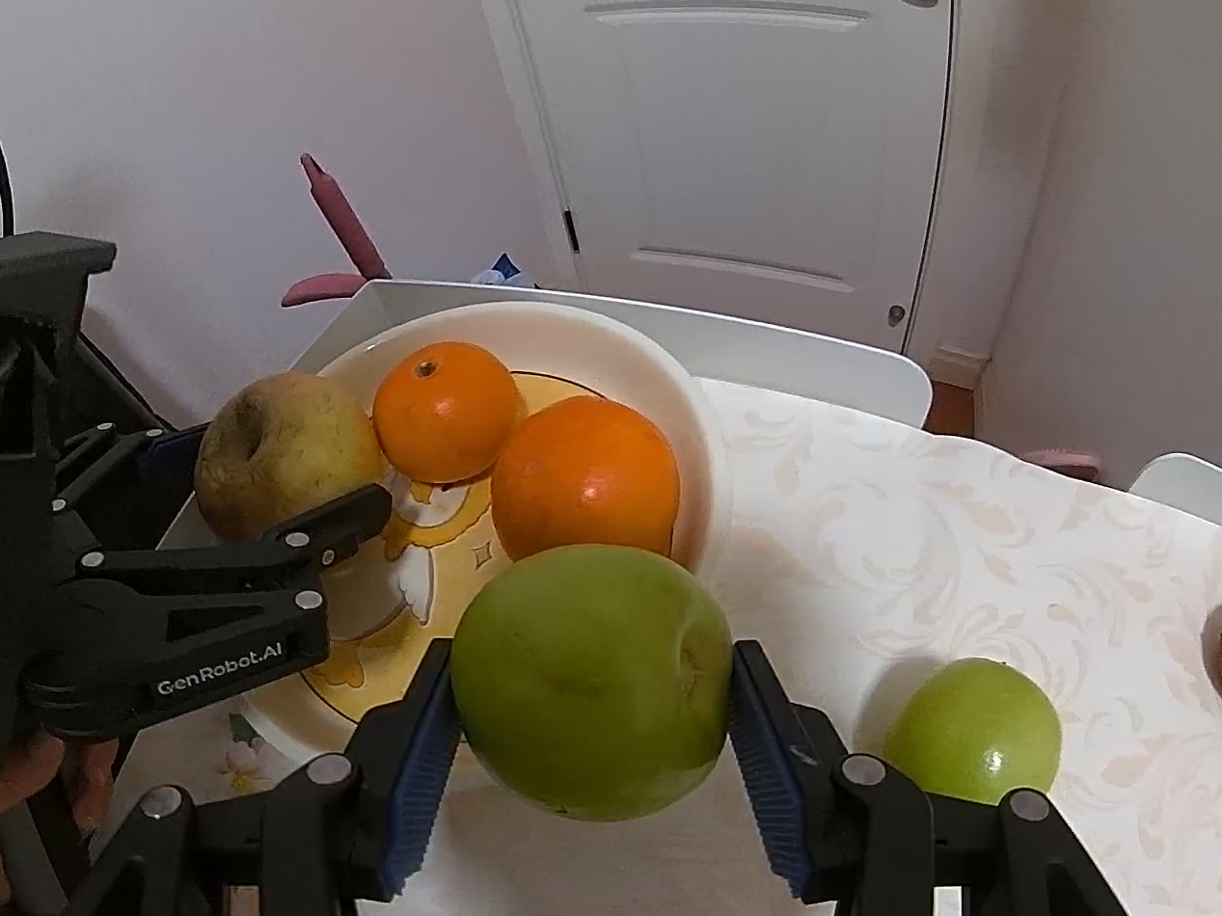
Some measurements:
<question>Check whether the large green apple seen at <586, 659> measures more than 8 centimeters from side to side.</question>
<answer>No</answer>
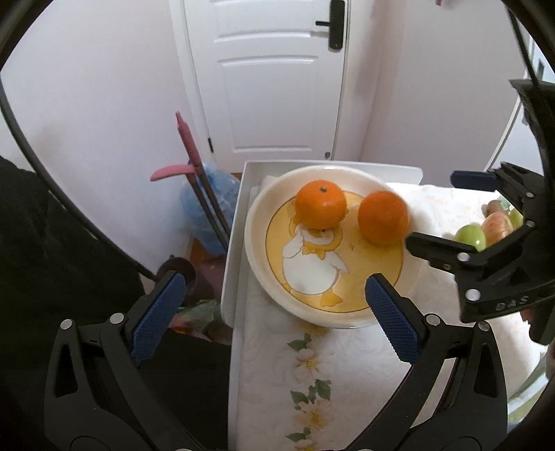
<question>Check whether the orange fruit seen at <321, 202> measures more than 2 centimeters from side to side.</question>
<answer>Yes</answer>
